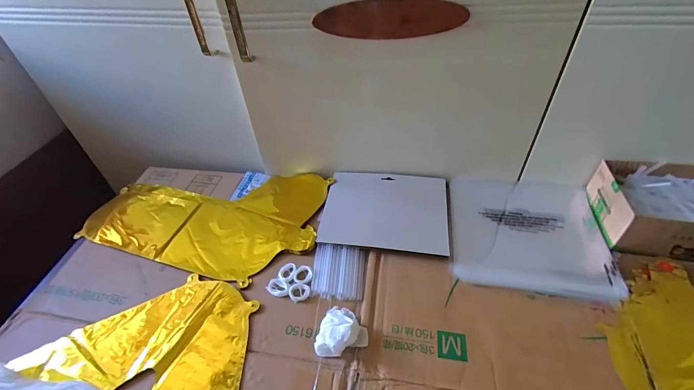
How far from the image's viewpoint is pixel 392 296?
1.550 ft

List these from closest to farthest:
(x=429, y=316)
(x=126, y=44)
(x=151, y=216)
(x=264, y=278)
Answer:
1. (x=429, y=316)
2. (x=264, y=278)
3. (x=151, y=216)
4. (x=126, y=44)

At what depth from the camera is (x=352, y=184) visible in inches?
24.28

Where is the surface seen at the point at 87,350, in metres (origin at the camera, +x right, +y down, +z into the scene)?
(-0.327, 0.195, 0.427)

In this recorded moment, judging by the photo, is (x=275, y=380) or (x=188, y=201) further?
(x=188, y=201)

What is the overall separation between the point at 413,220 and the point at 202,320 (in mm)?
336

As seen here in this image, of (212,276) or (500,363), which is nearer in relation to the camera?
(500,363)

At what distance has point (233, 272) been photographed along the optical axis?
0.505 meters

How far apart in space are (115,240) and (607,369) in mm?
701

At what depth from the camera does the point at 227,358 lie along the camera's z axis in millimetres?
414

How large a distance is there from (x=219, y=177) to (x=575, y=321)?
0.613 meters

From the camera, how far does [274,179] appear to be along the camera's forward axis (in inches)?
25.97

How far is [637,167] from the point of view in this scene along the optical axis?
54.6cm

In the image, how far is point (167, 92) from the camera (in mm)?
951

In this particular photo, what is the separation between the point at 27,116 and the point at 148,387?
860 millimetres

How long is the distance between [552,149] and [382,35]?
0.382m

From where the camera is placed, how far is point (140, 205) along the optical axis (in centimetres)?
62.7

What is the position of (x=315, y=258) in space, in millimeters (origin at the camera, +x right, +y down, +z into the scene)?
(-48, 95, 513)

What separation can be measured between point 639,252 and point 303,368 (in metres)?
0.478

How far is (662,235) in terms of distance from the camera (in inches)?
18.30

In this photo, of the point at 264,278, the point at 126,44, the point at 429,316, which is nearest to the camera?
the point at 429,316

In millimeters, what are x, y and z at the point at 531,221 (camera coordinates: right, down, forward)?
(286, 41, 553)

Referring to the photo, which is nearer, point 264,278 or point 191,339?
point 191,339
